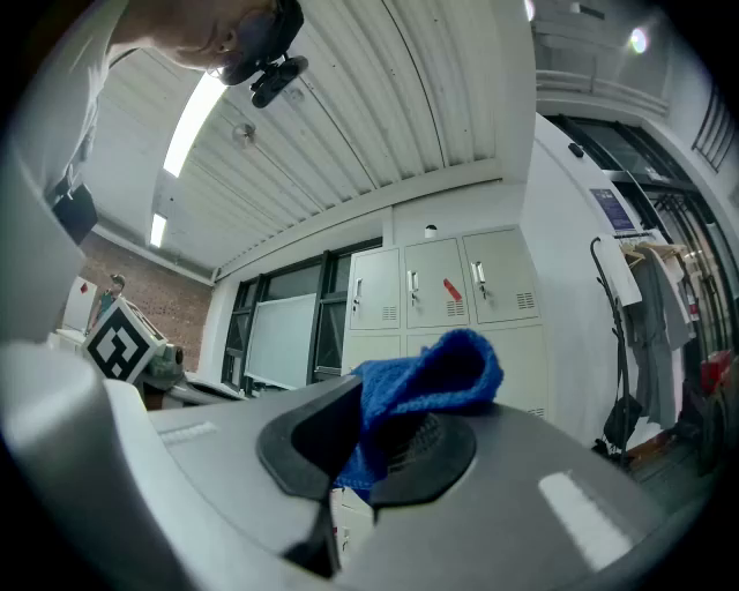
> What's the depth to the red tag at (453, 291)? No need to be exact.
About 0.7 m from the camera.
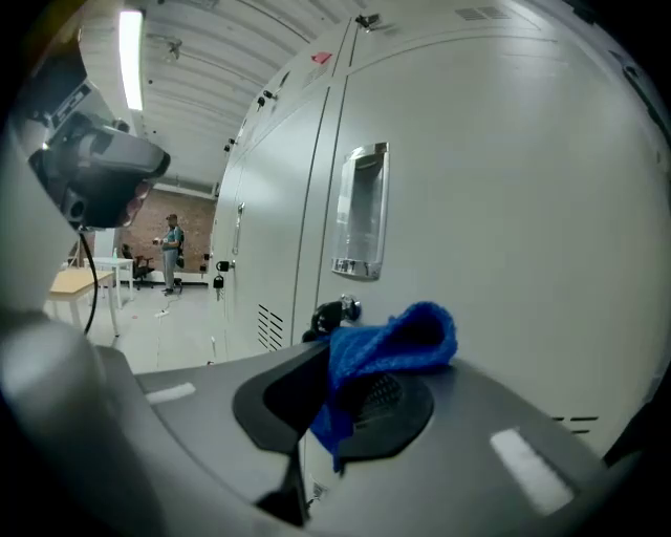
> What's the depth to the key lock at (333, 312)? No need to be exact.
About 0.1 m from the camera.
